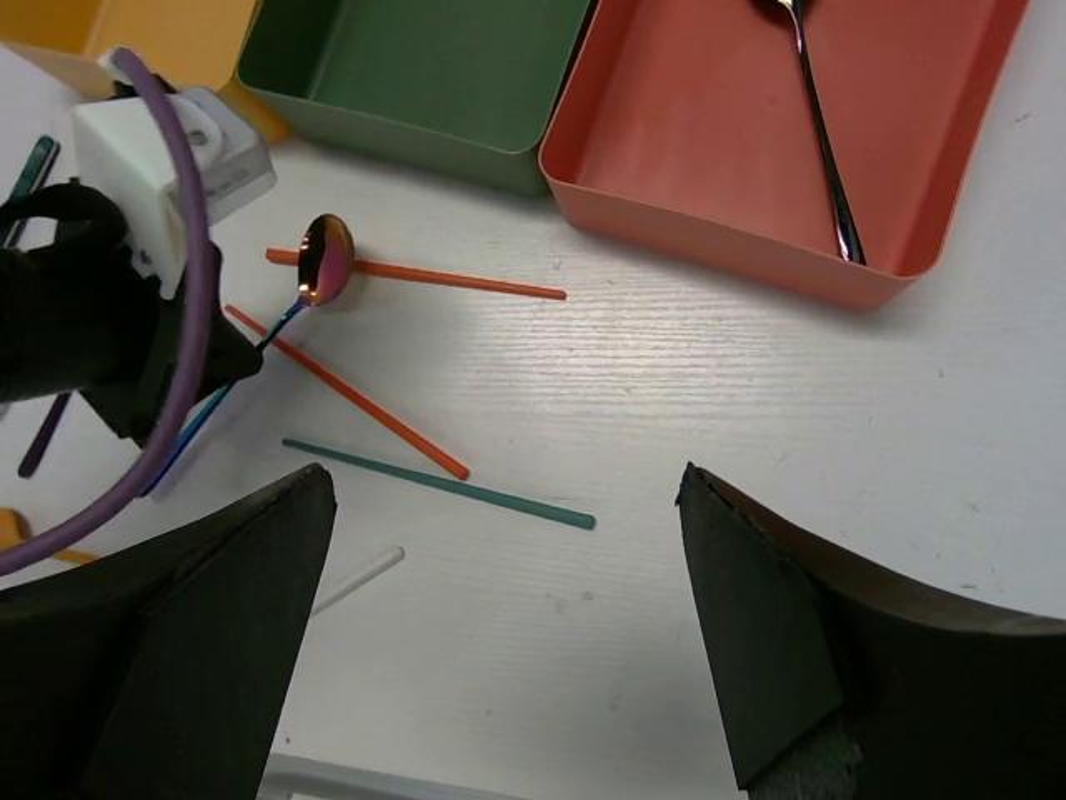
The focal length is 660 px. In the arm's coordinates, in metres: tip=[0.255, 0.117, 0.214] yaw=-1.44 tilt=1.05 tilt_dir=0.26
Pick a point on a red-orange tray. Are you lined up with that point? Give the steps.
Red-orange tray: at (700, 125)
Where the gripper would land if it went straight down: (607, 498)
Offset right in the picture ~ 0.054 m
Offset up in the picture ~ 0.201 m
Picture right, in the arm's axes = (cos(yaw), sin(yaw)) = (cos(-1.44), sin(-1.44)) = (0.130, -0.991)
Picture up, in the arm's axes = (-sin(yaw), cos(yaw)) = (0.991, 0.130)
Move = offset right * picture right + offset up * picture up = 0.054 * (0.130, -0.991) + 0.201 * (0.991, 0.130) = (0.206, -0.027) m
New position = tip + move = (0.255, 0.117) + (0.206, -0.027) = (0.461, 0.090) m
Distance to move = sqrt(0.206**2 + (-0.027)**2) = 0.208 m
Lined up (within 0.02 m)? 0.208 >= 0.02, so no
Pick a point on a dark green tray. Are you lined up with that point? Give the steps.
Dark green tray: at (417, 67)
Where the gripper would land if it went straight down: (607, 498)
Offset right in the picture ~ -0.112 m
Offset up in the picture ~ 0.260 m
Picture right, in the arm's axes = (cos(yaw), sin(yaw)) = (cos(-1.44), sin(-1.44)) = (0.130, -0.991)
Picture up, in the arm's axes = (-sin(yaw), cos(yaw)) = (0.991, 0.130)
Move = offset right * picture right + offset up * picture up = -0.112 * (0.130, -0.991) + 0.260 * (0.991, 0.130) = (0.243, 0.145) m
New position = tip + move = (0.255, 0.117) + (0.243, 0.145) = (0.498, 0.262) m
Distance to move = sqrt(0.243**2 + 0.145**2) = 0.283 m
Lined up (within 0.02 m)? 0.283 >= 0.02, so no
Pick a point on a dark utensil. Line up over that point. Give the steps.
Dark utensil: at (820, 125)
Where the gripper would land if it went straight down: (607, 498)
Offset right in the picture ~ 0.114 m
Offset up in the picture ~ 0.191 m
Picture right, in the arm's axes = (cos(yaw), sin(yaw)) = (cos(-1.44), sin(-1.44)) = (0.130, -0.991)
Picture up, in the arm's axes = (-sin(yaw), cos(yaw)) = (0.991, 0.130)
Move = offset right * picture right + offset up * picture up = 0.114 * (0.130, -0.991) + 0.191 * (0.991, 0.130) = (0.204, -0.088) m
New position = tip + move = (0.255, 0.117) + (0.204, -0.088) = (0.459, 0.029) m
Distance to move = sqrt(0.204**2 + (-0.088)**2) = 0.222 m
Lined up before moving (within 0.02 m)? 0.222 >= 0.02, so no
